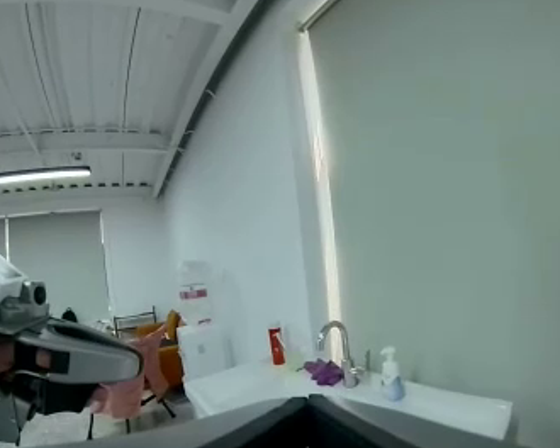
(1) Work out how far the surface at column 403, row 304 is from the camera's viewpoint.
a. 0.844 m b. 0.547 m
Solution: a. 0.844 m
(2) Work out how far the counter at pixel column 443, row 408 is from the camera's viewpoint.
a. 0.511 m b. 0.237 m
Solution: a. 0.511 m
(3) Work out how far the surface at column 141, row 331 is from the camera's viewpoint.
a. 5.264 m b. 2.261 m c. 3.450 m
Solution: c. 3.450 m
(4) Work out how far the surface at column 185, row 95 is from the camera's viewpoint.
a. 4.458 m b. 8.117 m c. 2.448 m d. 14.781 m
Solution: c. 2.448 m
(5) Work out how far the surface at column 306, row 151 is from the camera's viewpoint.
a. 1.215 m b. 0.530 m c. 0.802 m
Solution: a. 1.215 m
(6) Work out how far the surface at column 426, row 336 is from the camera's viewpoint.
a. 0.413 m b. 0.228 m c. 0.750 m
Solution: c. 0.750 m
